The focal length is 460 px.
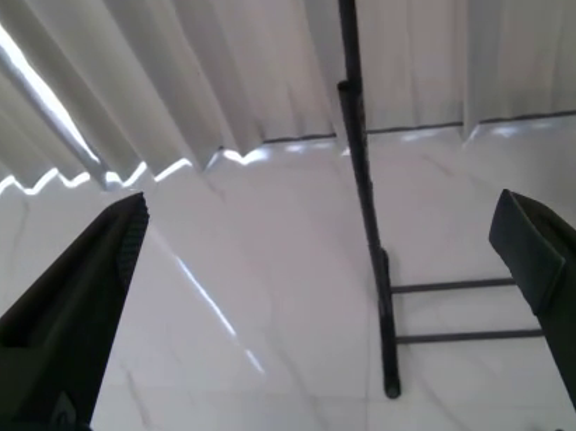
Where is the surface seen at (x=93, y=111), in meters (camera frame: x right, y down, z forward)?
(-0.661, -0.355, 1.537)

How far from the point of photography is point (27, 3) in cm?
123.0

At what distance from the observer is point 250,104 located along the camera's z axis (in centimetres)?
156.4

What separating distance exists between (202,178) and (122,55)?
495mm

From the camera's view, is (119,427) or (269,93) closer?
(119,427)

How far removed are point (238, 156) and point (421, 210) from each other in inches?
26.80

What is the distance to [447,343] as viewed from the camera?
3.641 feet

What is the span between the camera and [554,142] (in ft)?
4.611

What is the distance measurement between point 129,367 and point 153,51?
917 millimetres

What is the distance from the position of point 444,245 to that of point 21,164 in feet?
5.218

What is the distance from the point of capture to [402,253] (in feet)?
4.233

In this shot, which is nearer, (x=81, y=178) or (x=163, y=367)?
(x=163, y=367)

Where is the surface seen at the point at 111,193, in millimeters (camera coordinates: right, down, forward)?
(-662, -82, 1699)

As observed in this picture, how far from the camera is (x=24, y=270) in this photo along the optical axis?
5.172ft

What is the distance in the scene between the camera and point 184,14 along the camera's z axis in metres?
1.265

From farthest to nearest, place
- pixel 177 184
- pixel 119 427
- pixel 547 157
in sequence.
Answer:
pixel 177 184
pixel 547 157
pixel 119 427

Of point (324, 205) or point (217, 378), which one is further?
point (324, 205)

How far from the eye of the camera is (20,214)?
1753mm

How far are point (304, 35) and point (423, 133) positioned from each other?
1.743 ft

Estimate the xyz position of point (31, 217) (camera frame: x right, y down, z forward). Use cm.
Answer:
(-98.5, 0.8, 173.0)

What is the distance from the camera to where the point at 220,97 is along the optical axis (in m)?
1.477

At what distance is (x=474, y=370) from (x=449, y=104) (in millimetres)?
846

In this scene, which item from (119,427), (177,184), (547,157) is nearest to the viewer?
(119,427)
